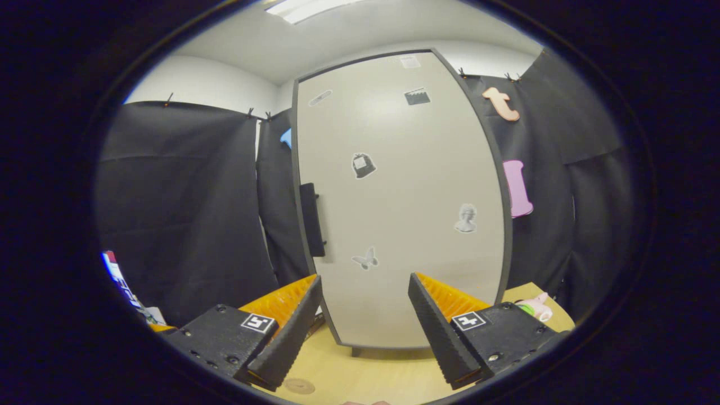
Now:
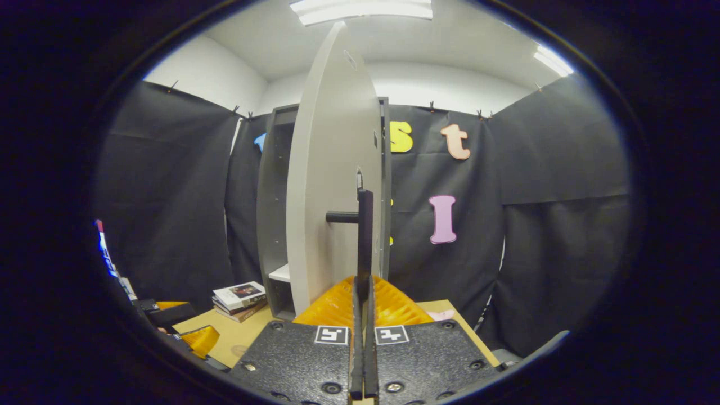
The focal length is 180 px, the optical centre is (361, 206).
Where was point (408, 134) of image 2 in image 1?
hidden
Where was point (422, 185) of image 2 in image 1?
hidden
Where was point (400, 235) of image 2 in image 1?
hidden
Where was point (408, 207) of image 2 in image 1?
hidden
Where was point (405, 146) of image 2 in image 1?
hidden
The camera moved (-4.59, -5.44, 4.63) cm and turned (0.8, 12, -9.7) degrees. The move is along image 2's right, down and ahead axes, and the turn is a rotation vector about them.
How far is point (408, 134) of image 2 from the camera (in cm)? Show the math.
Same point in image 1: hidden, so can't triangulate
Depth ≈ 97.8 cm
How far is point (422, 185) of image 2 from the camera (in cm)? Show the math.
Same point in image 1: hidden, so can't triangulate
Depth ≈ 95.0 cm
